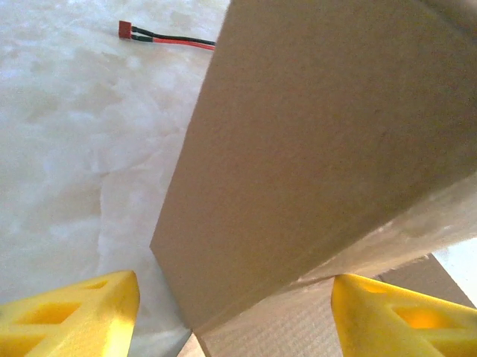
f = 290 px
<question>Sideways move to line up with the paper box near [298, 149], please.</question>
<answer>0.013 metres right.</answer>
